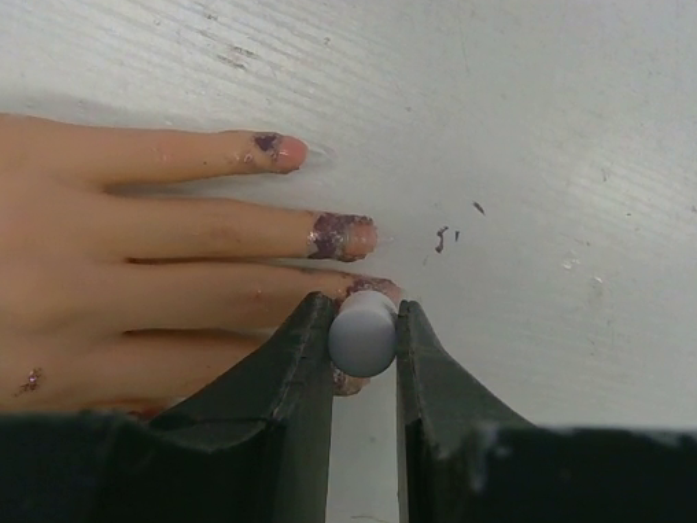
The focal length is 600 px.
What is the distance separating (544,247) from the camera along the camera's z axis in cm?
19.8

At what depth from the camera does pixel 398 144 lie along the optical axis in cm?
18.2

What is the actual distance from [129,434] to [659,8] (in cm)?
21.6

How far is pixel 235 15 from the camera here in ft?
0.545

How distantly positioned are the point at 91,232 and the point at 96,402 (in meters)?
0.043

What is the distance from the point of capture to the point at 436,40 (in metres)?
0.178

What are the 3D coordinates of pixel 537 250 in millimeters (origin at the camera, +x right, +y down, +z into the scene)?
(64, -4, 198)

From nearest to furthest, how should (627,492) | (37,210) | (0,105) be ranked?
1. (627,492)
2. (37,210)
3. (0,105)

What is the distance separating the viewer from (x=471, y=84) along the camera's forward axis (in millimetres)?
183

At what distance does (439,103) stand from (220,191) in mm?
72

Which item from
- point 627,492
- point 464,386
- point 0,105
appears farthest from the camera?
point 0,105

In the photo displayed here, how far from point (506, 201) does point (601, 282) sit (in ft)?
0.157

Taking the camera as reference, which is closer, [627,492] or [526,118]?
[627,492]

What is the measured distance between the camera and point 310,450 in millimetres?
93

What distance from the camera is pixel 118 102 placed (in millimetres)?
165

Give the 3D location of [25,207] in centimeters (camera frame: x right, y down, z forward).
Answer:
(-7.0, -1.2, 13.2)

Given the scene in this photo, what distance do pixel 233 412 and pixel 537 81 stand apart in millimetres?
153

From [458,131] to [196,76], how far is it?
0.262ft

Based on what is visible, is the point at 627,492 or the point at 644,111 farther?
the point at 644,111

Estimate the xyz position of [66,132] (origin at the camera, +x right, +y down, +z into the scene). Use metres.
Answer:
(-0.064, -0.030, 0.139)

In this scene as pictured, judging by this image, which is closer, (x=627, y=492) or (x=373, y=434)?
(x=627, y=492)

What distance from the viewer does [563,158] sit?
0.193 meters

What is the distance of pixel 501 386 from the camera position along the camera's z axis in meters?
0.205
